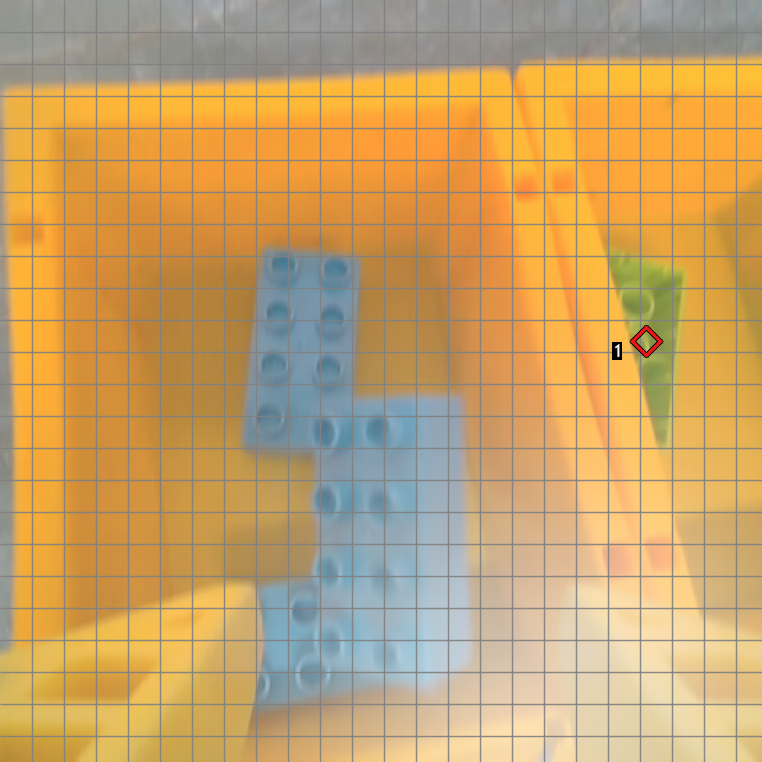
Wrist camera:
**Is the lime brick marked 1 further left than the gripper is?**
no

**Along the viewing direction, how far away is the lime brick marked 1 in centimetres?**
20.4

